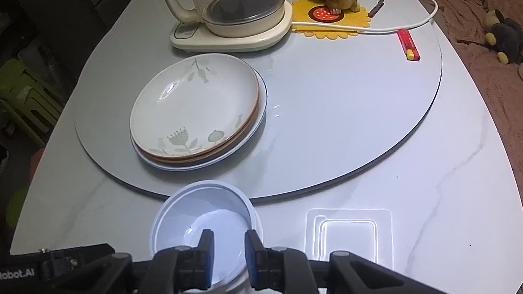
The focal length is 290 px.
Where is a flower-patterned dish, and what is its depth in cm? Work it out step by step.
Pixel: (202, 99)
Edges: (131, 135), (256, 78)
Apparent size = √((256 - 131)² + (135 - 78)²) = 137 px
True size ≈ 18.2 cm
Distance = focal length · true size / apparent size = 290 · 18.2 / 137 = 38.5 cm
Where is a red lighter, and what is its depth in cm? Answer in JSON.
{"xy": [406, 40], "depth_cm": 39.0}
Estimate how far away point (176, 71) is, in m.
0.416
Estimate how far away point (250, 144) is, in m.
0.370
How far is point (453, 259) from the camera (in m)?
0.245
